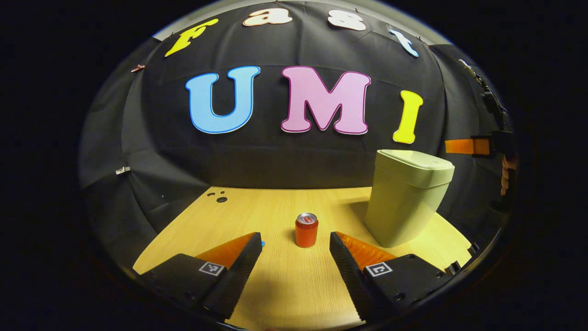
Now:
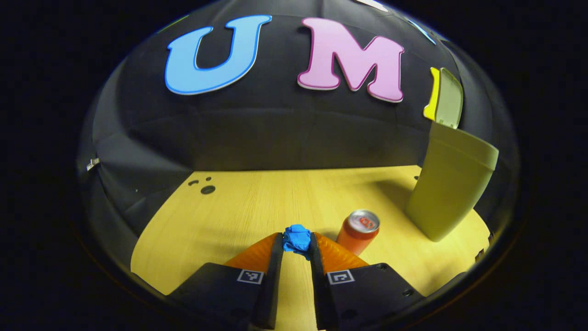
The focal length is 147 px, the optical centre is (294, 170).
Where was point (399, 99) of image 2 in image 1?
[364, 131]
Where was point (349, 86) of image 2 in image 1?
[319, 127]
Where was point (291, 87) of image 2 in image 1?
[278, 129]
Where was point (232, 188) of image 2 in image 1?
[239, 200]
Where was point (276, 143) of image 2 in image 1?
[270, 170]
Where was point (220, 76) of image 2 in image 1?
[230, 122]
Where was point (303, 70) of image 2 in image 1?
[284, 118]
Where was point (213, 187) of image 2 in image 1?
[225, 198]
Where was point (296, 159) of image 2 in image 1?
[285, 181]
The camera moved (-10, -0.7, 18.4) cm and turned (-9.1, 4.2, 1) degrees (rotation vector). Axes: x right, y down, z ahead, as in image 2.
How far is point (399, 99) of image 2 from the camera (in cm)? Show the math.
Match in image 1: (364, 131)
Lens distortion: too large to triangulate
Depth ≈ 34.5 cm
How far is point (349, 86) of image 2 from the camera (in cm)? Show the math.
Match in image 1: (319, 127)
Lens distortion: too large to triangulate
Depth ≈ 33.1 cm
